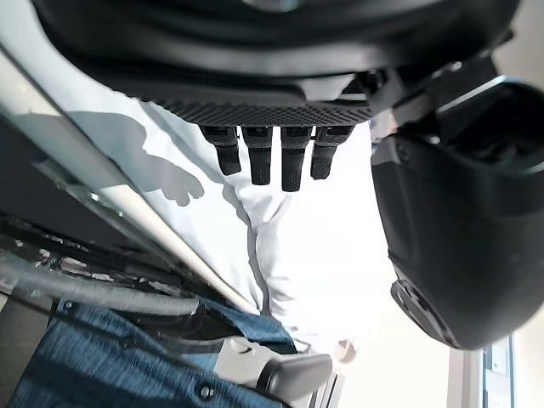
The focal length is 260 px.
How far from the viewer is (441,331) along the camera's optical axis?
92 mm

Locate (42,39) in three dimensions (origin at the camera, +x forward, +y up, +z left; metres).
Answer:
(0.133, 0.092, 0.128)

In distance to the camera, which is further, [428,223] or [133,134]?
[133,134]

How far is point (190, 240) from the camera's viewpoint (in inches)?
10.42

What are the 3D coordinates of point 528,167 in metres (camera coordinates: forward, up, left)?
(0.061, 0.011, -0.058)

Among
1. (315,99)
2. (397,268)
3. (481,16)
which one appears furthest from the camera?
(397,268)

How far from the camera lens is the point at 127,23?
49 mm

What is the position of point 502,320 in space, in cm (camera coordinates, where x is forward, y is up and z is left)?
(7.5, -3.1, -6.4)

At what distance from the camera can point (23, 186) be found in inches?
7.70

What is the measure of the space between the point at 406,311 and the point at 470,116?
81 mm

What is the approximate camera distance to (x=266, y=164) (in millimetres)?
157

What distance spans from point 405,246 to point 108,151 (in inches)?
7.70

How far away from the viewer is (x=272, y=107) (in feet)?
0.24

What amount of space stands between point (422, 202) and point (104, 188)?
0.21 metres

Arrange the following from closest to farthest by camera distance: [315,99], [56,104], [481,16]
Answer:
[481,16] < [315,99] < [56,104]

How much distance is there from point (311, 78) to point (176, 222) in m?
0.22

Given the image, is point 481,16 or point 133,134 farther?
point 133,134

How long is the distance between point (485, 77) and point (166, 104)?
0.252 feet

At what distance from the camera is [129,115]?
18.7 cm

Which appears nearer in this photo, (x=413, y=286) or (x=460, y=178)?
(x=460, y=178)

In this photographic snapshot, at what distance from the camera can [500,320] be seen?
75mm

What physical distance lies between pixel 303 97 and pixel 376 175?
0.120 ft

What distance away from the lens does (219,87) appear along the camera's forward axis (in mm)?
63
